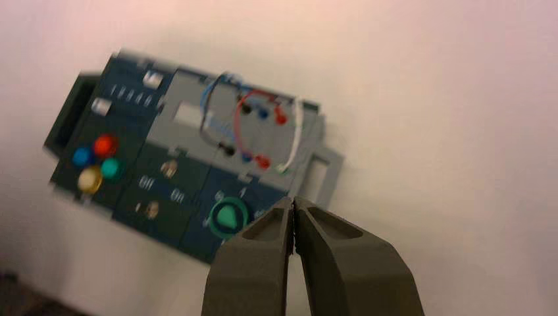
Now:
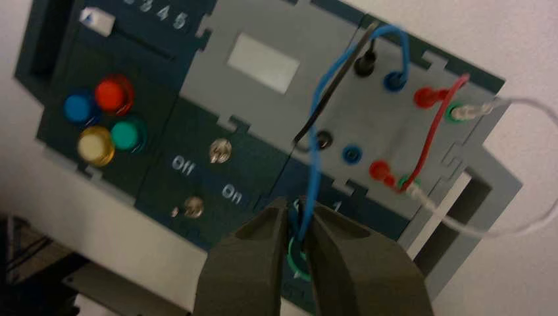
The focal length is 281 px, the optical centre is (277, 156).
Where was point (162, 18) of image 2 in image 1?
[139, 99]
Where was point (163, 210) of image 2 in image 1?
[132, 215]
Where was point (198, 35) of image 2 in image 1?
[158, 106]
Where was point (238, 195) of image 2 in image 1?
[182, 195]
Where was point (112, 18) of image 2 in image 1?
[110, 102]
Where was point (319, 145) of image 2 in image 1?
[228, 155]
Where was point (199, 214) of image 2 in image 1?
[156, 213]
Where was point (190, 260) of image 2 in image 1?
[154, 284]
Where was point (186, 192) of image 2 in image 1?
[148, 199]
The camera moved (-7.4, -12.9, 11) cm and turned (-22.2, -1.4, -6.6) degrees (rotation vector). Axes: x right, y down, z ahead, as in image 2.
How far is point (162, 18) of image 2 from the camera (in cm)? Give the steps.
Match in image 1: (139, 99)
Lens distortion: small
Corrected for the turn = (139, 99) rotated by (22.2, 1.4, 6.6) degrees = (138, -49)
Shift in y = -49 − 18 = -67 px
Pixels from centre = -49 − 156 = -205 px
Depth = (focal length × move down − pixels from centre × move ahead) / shift = (281 × (-12.9) − (-205) × 11) / (-67) = (-3624.9 − (-2255)) / (-67) = -1369.9 / (-67) = 20.4 cm
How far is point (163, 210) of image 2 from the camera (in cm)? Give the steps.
Match in image 1: (132, 215)
Lens distortion: small
Corrected for the turn = (132, 215) rotated by (22.2, 1.4, 6.6) degrees = (140, 88)
Shift in y = 88 − 210 = -122 px
Pixels from centre = 88 − 156 = -68 px
Depth = (focal length × move down − pixels from centre × move ahead) / shift = (281 × (-12.9) − (-68) × 11) / (-122) = (-3624.9 − (-748)) / (-122) = -2876.9 / (-122) = 23.6 cm
